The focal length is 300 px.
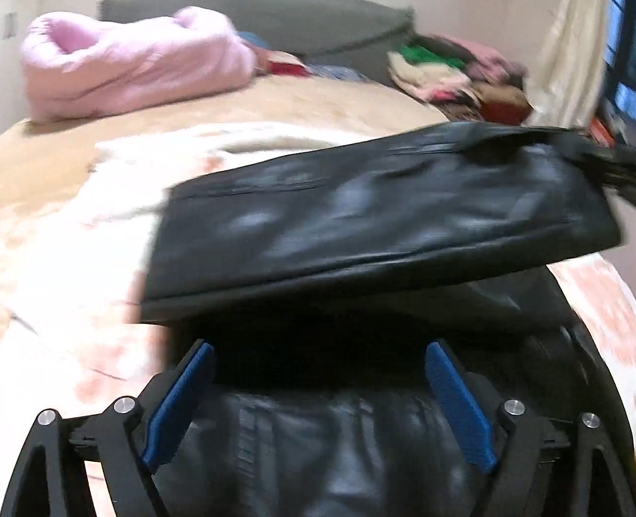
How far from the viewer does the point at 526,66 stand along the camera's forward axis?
1.377m

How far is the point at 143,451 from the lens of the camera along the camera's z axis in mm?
53

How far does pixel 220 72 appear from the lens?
0.828m

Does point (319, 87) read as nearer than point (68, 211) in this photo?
No

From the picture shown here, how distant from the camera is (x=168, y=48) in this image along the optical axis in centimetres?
63.4

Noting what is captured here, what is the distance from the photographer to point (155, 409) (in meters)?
0.067

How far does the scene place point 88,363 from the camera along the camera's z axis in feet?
0.534

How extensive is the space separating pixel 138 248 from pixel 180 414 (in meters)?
0.249

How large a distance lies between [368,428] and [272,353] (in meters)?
0.085

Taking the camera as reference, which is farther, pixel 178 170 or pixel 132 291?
pixel 178 170

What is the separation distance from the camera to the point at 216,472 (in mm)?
127

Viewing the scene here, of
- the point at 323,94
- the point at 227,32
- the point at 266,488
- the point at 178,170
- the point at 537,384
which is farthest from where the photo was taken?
the point at 323,94

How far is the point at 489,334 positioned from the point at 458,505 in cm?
15.6

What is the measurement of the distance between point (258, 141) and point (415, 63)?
151.0cm

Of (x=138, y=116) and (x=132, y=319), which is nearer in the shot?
(x=132, y=319)

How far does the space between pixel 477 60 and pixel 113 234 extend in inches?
76.96

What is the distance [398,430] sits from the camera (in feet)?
0.551

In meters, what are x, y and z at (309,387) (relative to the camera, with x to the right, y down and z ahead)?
(-0.006, 0.085, 0.188)

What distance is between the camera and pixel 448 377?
89 mm

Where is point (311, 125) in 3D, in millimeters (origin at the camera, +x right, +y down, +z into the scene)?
(-16, -323, 686)

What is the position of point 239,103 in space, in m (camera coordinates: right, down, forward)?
(-0.230, -0.458, 0.792)

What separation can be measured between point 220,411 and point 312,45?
2.008 m

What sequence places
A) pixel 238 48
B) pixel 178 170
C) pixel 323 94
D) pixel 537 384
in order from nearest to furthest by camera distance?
1. pixel 537 384
2. pixel 178 170
3. pixel 238 48
4. pixel 323 94
